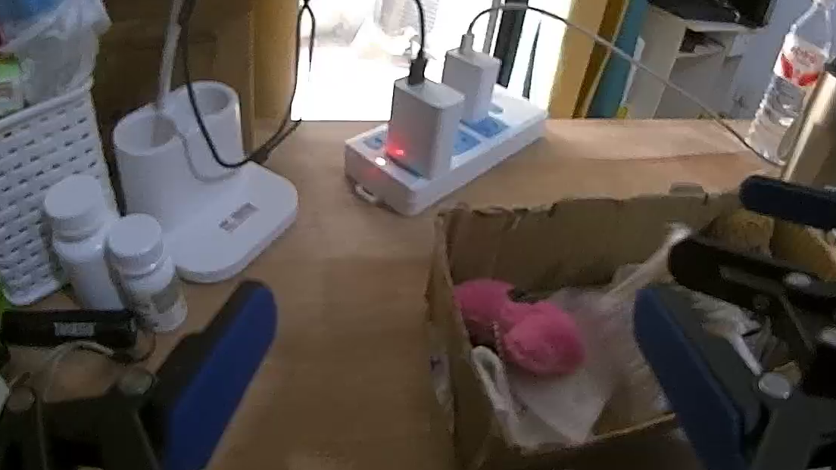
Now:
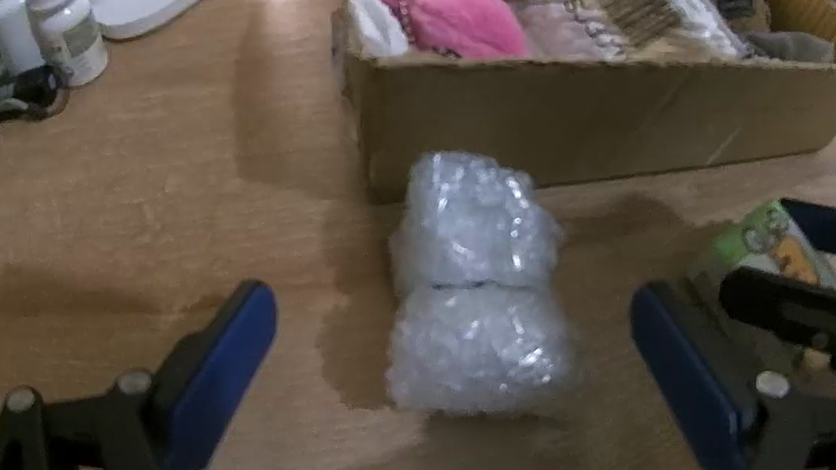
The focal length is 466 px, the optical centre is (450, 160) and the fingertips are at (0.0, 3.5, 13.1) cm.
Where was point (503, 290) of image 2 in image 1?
out of view
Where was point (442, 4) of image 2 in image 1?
[533, 343]
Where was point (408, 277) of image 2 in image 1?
out of view
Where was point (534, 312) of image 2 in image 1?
out of view
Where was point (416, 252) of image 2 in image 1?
out of view
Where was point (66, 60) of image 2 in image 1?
[151, 314]
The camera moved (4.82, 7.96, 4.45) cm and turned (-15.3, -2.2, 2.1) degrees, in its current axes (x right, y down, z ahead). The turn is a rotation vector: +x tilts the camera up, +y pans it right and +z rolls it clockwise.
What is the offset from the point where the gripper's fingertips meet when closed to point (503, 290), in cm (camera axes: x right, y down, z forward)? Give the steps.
Same point in image 1: out of view, so can't triangulate
Depth ≈ 11.3 cm
Right of the camera = (x - centre x) * depth / focal length = (503 - 450) * 11.3 / 466 = 1.3 cm
Down from the camera = (y - centre y) * depth / focal length = (290 - 160) * 11.3 / 466 = 3.2 cm
Offset = (right, down, depth) - fingertips = (1.3, 3.2, 11.3) - (0.0, 3.5, 13.1) = (1.3, -0.3, -1.8) cm
Would closing now pinch that exact spot? yes
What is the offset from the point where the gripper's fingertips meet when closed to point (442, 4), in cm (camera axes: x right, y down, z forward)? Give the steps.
Same point in image 1: (533, 343)
Lens distortion: too large to triangulate
Depth ≈ 15.7 cm
Right of the camera ≈ -0.3 cm
Down from the camera ≈ -5.5 cm
Offset = (right, down, depth) - fingertips = (-0.3, -5.5, 15.7) - (0.0, 3.5, 13.1) = (-0.3, -9.0, 2.6) cm
Would closing now pinch that exact spot? no
